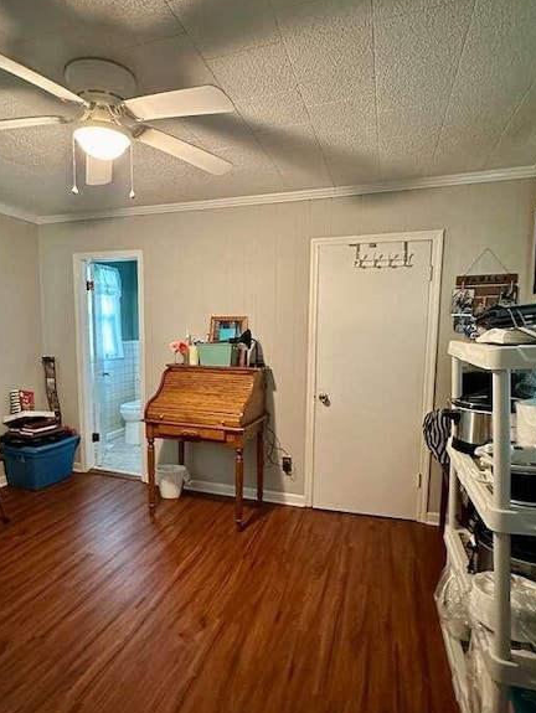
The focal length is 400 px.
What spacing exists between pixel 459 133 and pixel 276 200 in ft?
4.29

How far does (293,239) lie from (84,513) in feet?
8.68

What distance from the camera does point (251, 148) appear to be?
2.33m

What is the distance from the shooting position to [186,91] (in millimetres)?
1339

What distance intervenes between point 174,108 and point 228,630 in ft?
7.23

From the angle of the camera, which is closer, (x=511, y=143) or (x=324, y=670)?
(x=324, y=670)

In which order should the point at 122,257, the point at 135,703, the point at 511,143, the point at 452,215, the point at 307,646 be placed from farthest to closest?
1. the point at 122,257
2. the point at 452,215
3. the point at 511,143
4. the point at 307,646
5. the point at 135,703

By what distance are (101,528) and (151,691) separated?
143cm

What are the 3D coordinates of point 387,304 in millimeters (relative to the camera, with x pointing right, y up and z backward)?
(837, 361, -2964)

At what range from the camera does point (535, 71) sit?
171 cm

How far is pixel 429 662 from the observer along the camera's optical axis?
1.67 metres

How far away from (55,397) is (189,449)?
1492 millimetres

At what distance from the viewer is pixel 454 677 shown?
1.56 meters

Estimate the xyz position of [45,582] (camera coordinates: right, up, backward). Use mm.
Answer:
(-1237, -1252, -2013)

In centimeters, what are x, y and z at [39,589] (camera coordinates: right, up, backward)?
(-123, -125, -195)

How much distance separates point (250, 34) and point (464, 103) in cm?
107

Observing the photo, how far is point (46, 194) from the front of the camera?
9.82 ft

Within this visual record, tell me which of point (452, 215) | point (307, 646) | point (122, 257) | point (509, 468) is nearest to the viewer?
point (509, 468)

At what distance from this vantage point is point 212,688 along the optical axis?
1.45m

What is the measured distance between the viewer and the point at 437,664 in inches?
65.7

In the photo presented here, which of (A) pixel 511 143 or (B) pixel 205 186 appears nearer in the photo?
(A) pixel 511 143

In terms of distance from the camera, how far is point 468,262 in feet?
9.38

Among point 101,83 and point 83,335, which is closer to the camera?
point 101,83
